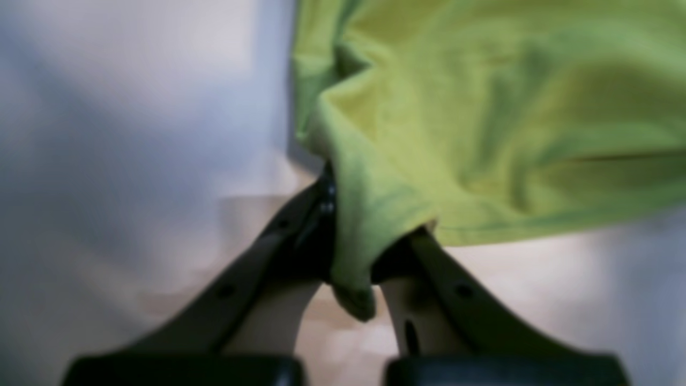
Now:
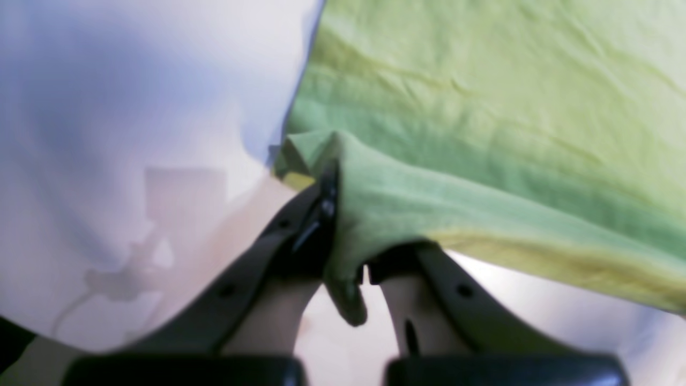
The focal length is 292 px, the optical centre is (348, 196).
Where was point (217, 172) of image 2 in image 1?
hidden
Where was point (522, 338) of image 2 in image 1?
on the gripper
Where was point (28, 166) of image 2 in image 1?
[100, 319]
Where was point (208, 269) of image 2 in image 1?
hidden
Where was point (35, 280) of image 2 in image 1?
out of view
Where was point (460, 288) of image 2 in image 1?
on the gripper
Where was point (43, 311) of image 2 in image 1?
out of view
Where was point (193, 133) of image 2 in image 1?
[215, 251]
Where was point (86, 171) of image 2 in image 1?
[143, 310]
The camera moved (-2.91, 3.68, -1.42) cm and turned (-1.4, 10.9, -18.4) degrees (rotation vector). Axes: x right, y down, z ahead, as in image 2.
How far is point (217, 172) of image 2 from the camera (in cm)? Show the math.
In image 1: hidden, so can't triangulate
Depth ≈ 19.0 cm
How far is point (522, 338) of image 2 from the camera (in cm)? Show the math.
In image 1: it moves with the camera, so can't triangulate
Depth ≈ 5.3 cm
